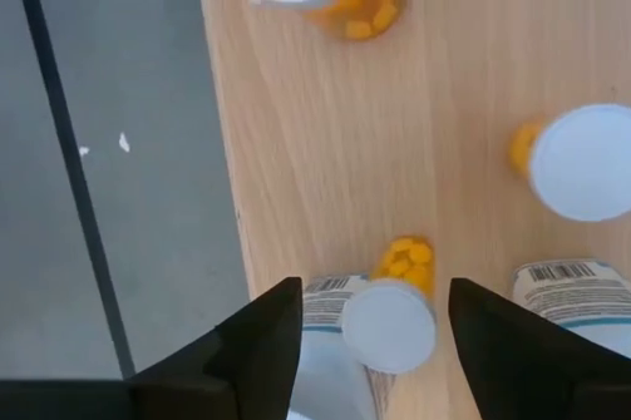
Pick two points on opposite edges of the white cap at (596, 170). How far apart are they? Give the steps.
True size ≈ 2.4 cm
Edges: (596, 105), (596, 221)
Apparent size = 221 - 105 = 116 px
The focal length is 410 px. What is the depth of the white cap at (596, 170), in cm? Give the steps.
Distance = focal length × true size / apparent size = 410 × 2.4 / 116 = 8.5 cm
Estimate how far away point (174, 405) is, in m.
0.04
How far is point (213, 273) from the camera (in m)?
1.33
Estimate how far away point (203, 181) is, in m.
1.25
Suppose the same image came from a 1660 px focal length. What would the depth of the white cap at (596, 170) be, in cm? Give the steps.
Distance = focal length × true size / apparent size = 1660 × 2.4 / 116 = 34.3 cm
